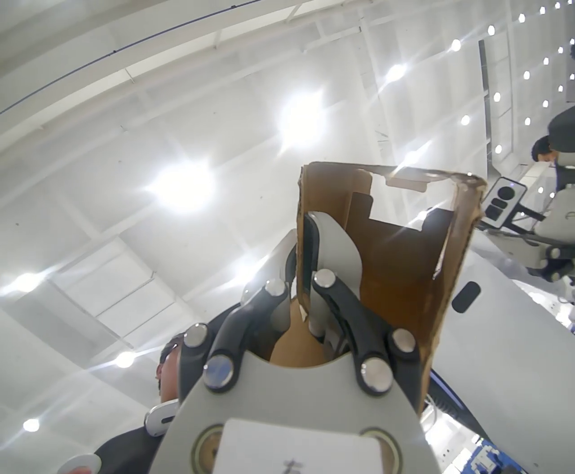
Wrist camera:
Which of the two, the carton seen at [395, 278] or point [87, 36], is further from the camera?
Point [87, 36].
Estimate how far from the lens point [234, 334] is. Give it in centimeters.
7.0 centimeters.
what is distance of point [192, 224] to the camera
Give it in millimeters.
4702 millimeters.
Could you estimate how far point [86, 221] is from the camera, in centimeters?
402.2 centimeters.
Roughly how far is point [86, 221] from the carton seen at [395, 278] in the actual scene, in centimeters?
584.2 centimeters.
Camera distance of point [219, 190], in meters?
4.550 meters.
